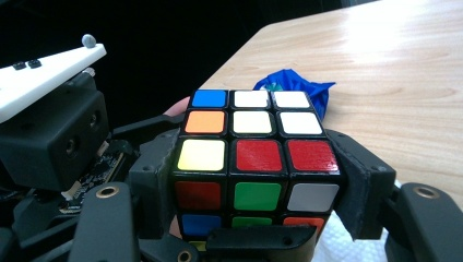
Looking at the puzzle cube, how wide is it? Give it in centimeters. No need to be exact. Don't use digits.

Five centimetres

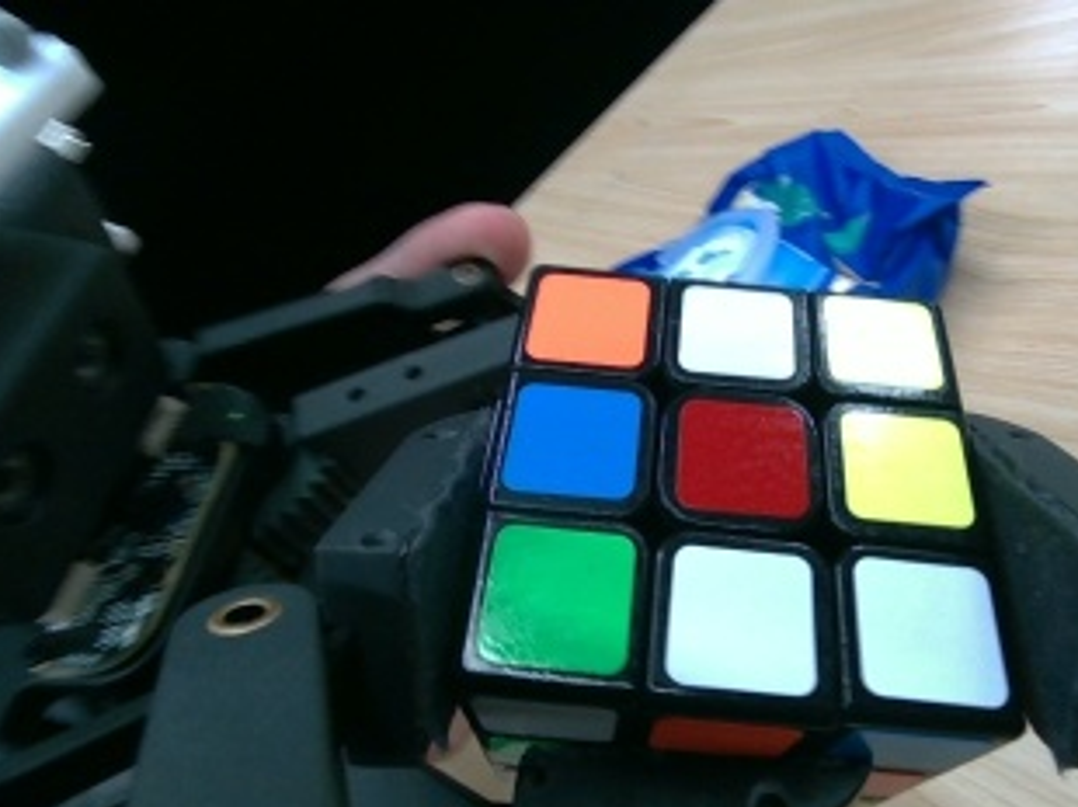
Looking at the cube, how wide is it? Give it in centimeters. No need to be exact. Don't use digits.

Five centimetres

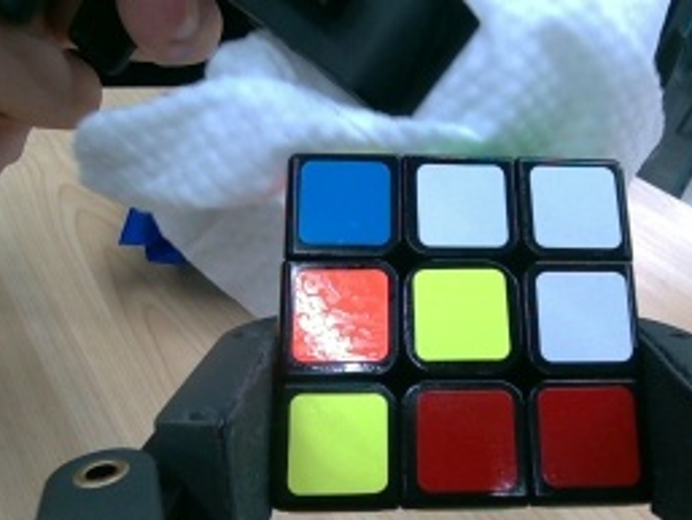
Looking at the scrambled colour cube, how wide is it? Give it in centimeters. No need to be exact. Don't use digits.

Five centimetres

